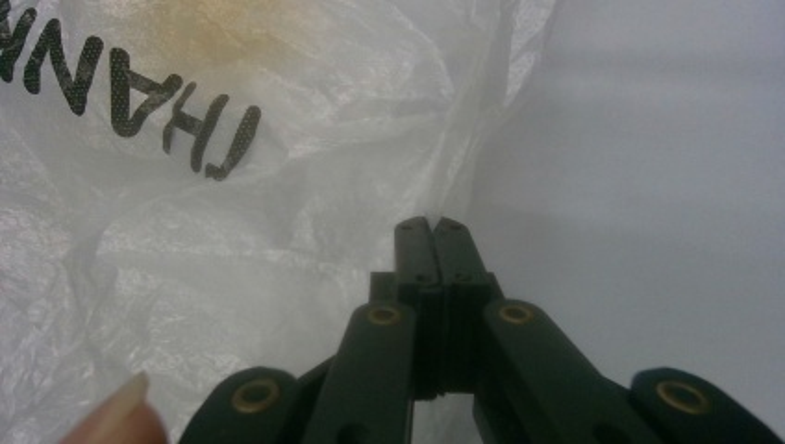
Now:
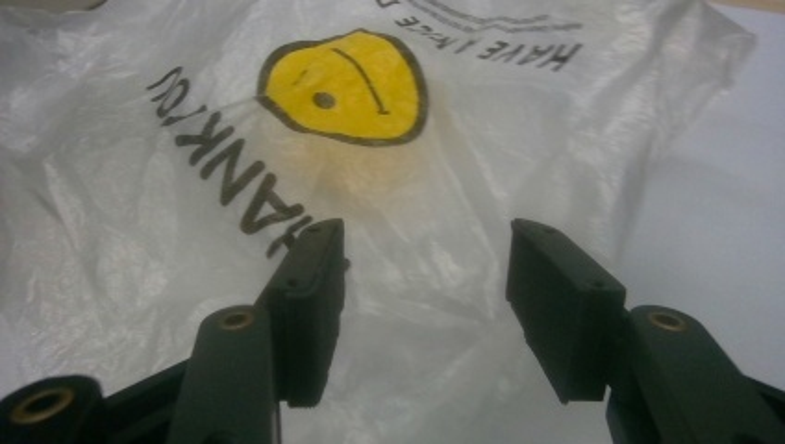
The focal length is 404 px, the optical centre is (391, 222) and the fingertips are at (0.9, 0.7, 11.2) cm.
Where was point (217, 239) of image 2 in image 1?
[98, 158]
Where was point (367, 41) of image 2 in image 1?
out of view
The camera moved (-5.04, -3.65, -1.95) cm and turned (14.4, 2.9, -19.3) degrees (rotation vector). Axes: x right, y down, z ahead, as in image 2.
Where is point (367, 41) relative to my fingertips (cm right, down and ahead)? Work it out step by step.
In image 1: out of view, so can't triangulate
Estimated depth ≈ 25.6 cm
Right of the camera = (x - centre x) * depth / focal length = (367 - 391) * 25.6 / 404 = -1.5 cm
Down from the camera = (y - centre y) * depth / focal length = (41 - 222) * 25.6 / 404 = -11.5 cm
From the fingertips = (right, down, depth) - fingertips = (-1.5, -11.5, 25.6) - (0.9, 0.7, 11.2) = (-2.4, -12.2, 14.4) cm
Would closing now pinch that exact spot? no
